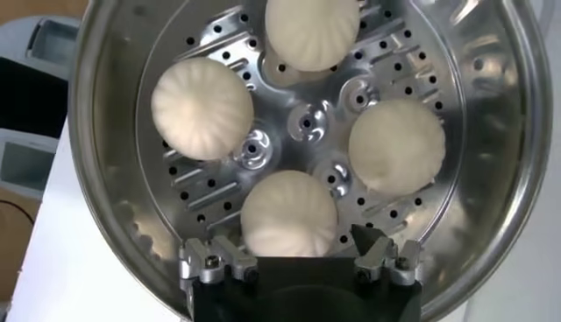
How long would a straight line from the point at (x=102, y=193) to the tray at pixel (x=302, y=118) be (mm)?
157 millimetres.
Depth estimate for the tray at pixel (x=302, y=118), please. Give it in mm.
246 millimetres.
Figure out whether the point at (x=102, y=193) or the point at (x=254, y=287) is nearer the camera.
The point at (x=254, y=287).
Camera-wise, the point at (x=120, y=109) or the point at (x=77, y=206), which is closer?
The point at (x=120, y=109).
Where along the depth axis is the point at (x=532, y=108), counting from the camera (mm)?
184 millimetres.
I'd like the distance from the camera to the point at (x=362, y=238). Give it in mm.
192 millimetres.
